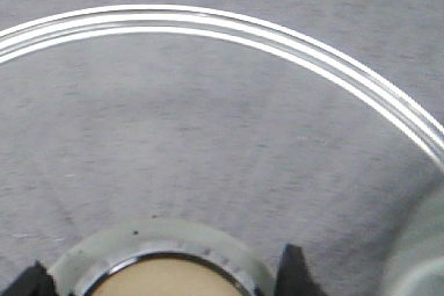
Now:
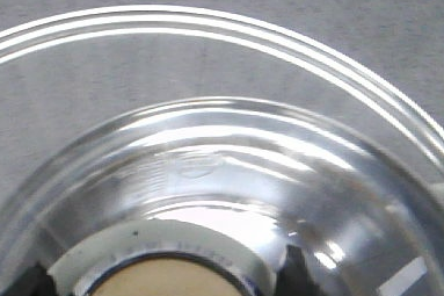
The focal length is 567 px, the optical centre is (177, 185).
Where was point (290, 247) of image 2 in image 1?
moved
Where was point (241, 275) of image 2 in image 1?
moved
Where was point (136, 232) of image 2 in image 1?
moved
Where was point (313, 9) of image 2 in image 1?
out of view
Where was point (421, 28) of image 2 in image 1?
out of view
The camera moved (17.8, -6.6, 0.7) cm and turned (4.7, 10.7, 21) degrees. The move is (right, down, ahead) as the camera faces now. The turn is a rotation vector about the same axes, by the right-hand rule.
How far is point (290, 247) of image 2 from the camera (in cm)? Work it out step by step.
In image 1: it moved, so can't triangulate
Depth ≈ 12.5 cm
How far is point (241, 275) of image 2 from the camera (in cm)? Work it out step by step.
In image 1: it moved, so can't triangulate
Depth ≈ 11.3 cm
